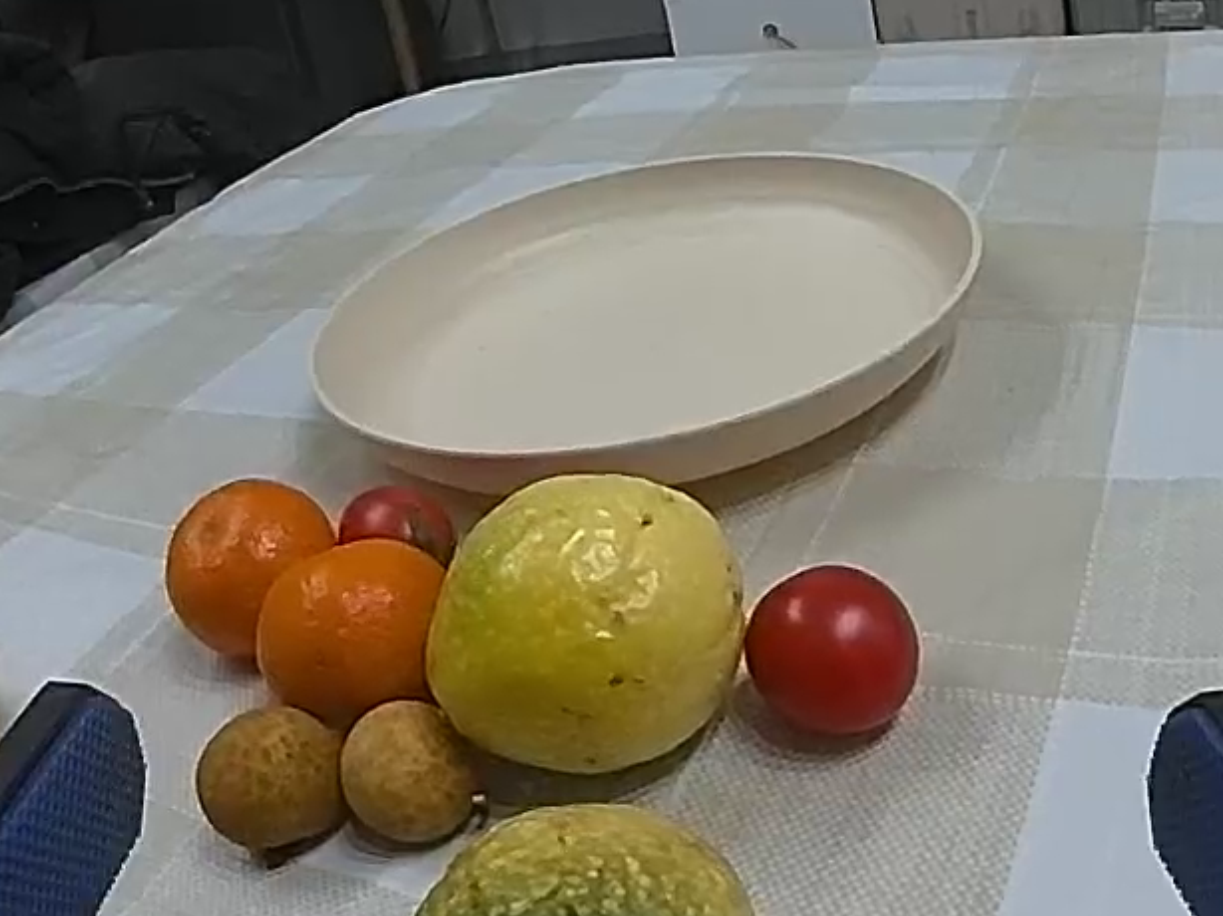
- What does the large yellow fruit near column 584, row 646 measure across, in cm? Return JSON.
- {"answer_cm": 5}
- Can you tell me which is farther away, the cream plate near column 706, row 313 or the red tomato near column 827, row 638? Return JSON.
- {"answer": "cream plate"}
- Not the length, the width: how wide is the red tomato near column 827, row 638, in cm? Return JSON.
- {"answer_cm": 3}
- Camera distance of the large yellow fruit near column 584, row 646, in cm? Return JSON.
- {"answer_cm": 19}
